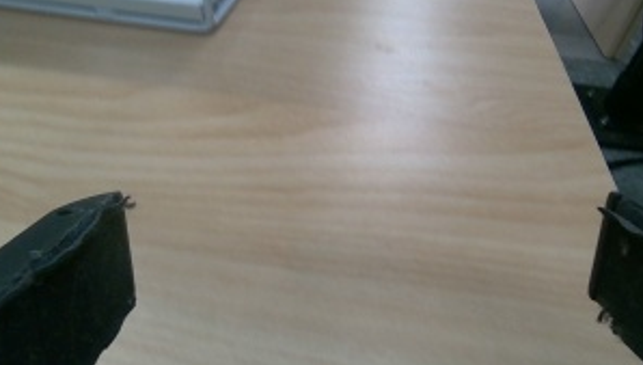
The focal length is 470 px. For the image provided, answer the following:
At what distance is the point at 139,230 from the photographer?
0.154 metres

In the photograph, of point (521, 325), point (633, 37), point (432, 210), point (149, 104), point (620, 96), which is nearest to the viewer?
point (521, 325)

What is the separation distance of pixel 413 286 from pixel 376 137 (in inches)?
2.81

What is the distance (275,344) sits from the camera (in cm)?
12.9

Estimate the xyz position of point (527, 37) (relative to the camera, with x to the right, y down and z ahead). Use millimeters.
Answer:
(117, -82, 264)

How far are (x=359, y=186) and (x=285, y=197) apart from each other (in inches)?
1.08

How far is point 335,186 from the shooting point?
17.3cm

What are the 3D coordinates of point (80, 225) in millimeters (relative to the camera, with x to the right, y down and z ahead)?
(-38, 7, 74)

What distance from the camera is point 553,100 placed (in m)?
0.220

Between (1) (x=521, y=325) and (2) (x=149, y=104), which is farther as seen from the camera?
(2) (x=149, y=104)

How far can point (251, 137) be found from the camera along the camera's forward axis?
19.0cm

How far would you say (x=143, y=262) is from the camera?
14.5 centimetres

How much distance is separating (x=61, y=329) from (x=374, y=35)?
0.226 m

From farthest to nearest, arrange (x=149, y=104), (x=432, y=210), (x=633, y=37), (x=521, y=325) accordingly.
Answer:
(x=633, y=37)
(x=149, y=104)
(x=432, y=210)
(x=521, y=325)

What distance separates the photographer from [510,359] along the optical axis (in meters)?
0.129

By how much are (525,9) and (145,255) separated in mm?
268

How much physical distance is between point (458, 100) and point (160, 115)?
13.3cm

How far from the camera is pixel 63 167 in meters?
0.173

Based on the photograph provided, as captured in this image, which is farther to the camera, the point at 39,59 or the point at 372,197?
the point at 39,59

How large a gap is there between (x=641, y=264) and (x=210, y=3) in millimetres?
223

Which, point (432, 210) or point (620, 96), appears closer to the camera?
point (432, 210)

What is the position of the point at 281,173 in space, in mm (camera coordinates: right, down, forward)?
(-15, -3, 176)

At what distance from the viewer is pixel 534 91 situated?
225 mm
